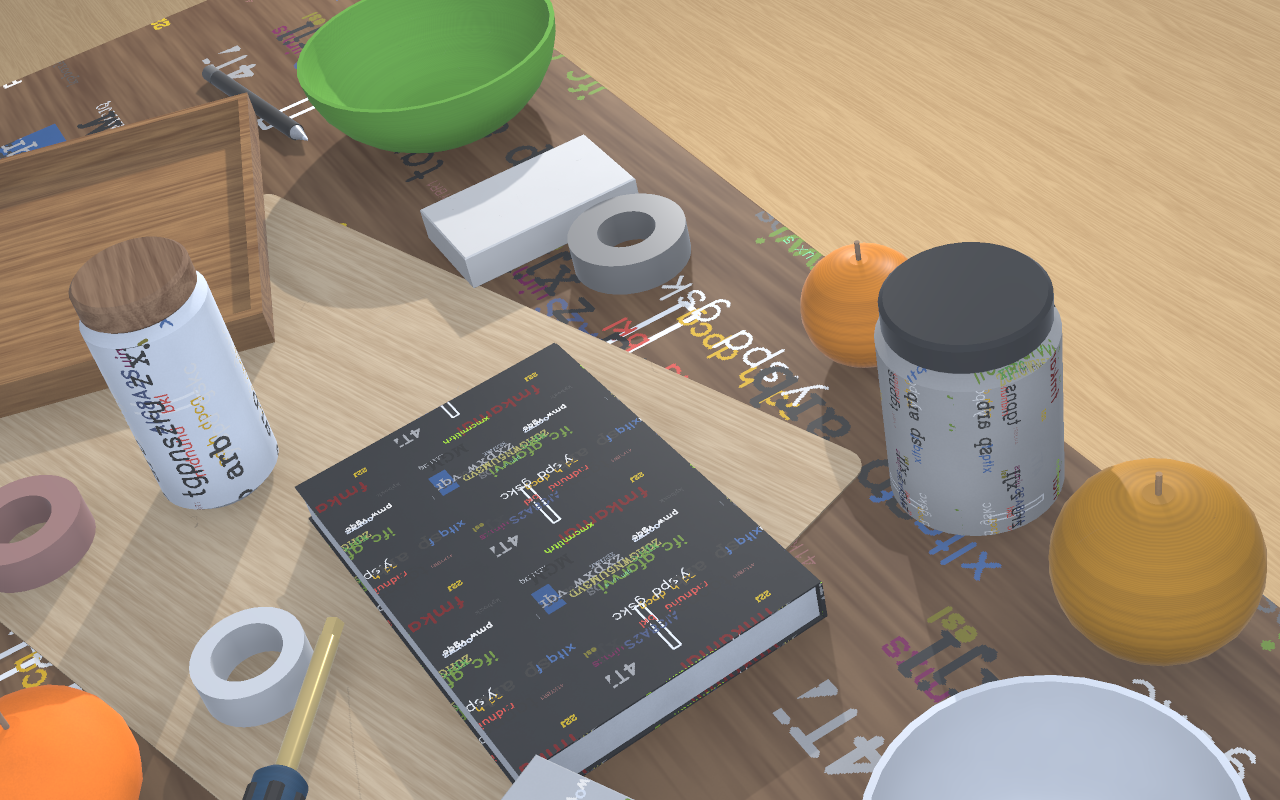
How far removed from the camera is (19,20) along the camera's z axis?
302.3cm

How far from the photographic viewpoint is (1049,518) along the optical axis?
0.724m

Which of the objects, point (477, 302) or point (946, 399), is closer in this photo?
point (946, 399)

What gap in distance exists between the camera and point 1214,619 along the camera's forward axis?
0.615m

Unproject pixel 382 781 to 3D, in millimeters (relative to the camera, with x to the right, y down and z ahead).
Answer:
(-104, 154, 682)

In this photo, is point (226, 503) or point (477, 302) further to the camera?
point (477, 302)

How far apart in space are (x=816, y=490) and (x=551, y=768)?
0.200 metres

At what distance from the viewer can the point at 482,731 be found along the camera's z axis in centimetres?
67.8

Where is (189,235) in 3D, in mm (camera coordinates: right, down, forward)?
(-268, -98, 1005)

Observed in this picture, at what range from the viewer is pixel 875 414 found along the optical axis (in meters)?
0.792

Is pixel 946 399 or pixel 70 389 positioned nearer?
pixel 946 399

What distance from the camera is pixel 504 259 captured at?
0.919 m

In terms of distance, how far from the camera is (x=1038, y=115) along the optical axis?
7.352 ft

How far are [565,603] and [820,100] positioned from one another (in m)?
1.754

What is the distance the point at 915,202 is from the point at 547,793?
1625 mm

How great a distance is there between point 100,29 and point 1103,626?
266.3cm

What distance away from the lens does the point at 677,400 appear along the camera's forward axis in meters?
0.822
